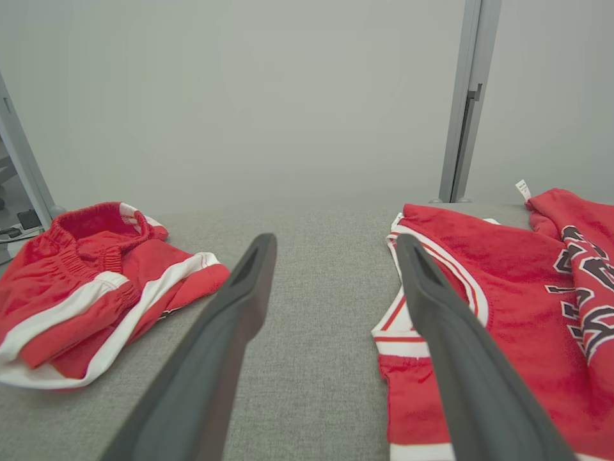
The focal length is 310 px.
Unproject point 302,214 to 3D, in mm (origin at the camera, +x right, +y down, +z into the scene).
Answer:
(-5, -22, 434)

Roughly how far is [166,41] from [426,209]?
61.7 centimetres

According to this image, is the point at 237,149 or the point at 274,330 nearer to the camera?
the point at 274,330

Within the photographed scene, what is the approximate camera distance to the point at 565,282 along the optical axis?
0.828 ft

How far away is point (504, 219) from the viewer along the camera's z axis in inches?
14.57

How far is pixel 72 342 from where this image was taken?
0.712 ft

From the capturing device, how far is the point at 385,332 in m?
0.224

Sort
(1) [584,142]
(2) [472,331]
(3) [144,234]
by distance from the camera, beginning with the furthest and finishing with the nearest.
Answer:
(1) [584,142]
(3) [144,234]
(2) [472,331]

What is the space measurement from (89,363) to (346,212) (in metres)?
0.306

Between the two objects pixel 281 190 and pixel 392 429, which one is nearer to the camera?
pixel 392 429

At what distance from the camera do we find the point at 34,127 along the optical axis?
0.750m

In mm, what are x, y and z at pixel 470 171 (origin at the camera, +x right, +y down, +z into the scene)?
(382, -137, 691)

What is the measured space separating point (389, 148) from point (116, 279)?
0.583 metres

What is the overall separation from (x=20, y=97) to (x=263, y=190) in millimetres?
561

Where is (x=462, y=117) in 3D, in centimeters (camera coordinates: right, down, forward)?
(33.5, -24.5, 63.6)

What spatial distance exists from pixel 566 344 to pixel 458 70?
1.885 ft

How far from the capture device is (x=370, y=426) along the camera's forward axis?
0.183m

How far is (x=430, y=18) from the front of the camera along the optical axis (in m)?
0.551

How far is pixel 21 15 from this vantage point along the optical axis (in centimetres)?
63.0

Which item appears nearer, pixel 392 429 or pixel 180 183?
pixel 392 429

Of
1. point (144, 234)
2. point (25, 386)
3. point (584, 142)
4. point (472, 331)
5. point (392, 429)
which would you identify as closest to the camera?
point (472, 331)

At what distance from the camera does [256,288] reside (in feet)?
0.272

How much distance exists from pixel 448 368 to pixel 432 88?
675 millimetres
